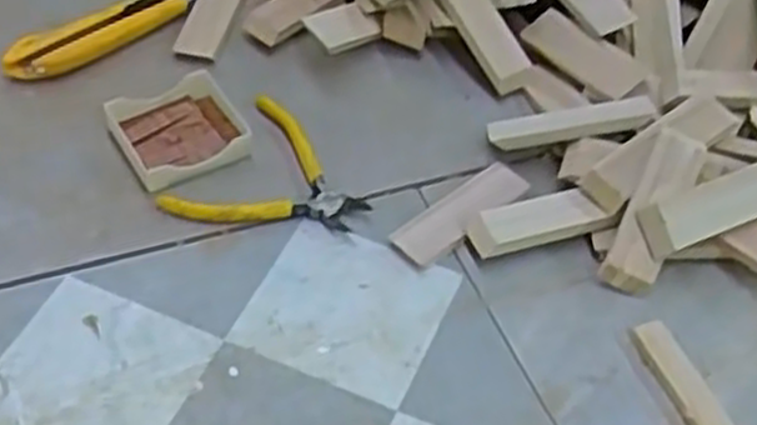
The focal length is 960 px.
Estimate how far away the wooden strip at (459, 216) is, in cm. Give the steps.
Edges: (403, 256), (516, 173)
Physical size parallel to the image plane ≈ 8.5 cm
Apparent size = √((516 − 403)² + (256 − 173)²) = 140 px
Distance from the camera = focal length × physical size ÷ apparent size = 960 × 8.5 ÷ 140 = 58.3 cm
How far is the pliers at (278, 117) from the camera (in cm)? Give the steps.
Edges: (168, 215), (283, 106)
Physical size parallel to the image plane ≈ 9.8 cm
Apparent size = √((283 − 168)² + (215 − 106)²) = 158 px
Distance from the camera = focal length × physical size ÷ apparent size = 960 × 9.8 ÷ 158 = 59.5 cm
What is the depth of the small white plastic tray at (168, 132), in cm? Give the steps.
Edges: (122, 154), (234, 109)
Physical size parallel to the image plane ≈ 7.8 cm
Apparent size = √((234 − 122)² + (154 − 109)²) = 121 px
Distance from the camera = focal length × physical size ÷ apparent size = 960 × 7.8 ÷ 121 = 61.9 cm
